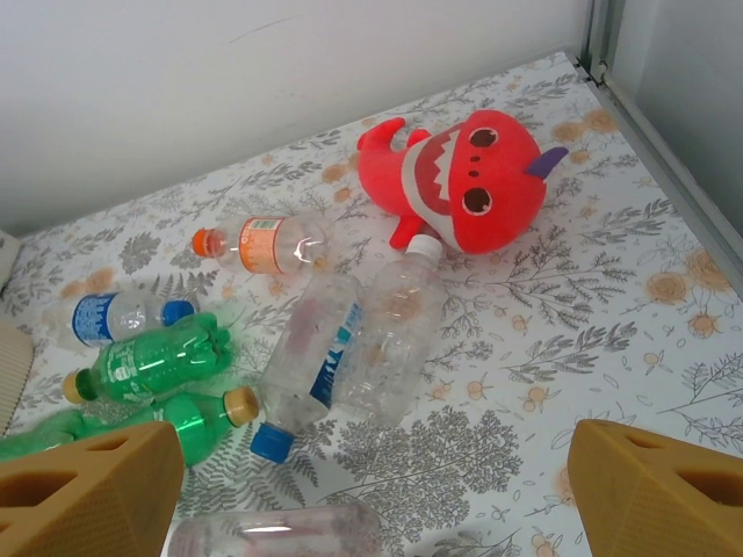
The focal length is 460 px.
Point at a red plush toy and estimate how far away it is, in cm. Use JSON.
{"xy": [468, 180], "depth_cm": 37.3}
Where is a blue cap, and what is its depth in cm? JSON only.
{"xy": [272, 441], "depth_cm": 35.0}
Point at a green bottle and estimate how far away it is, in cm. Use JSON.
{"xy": [137, 368], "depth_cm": 40.4}
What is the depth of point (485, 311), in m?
0.40
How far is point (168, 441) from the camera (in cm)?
9.0
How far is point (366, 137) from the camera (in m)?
0.50
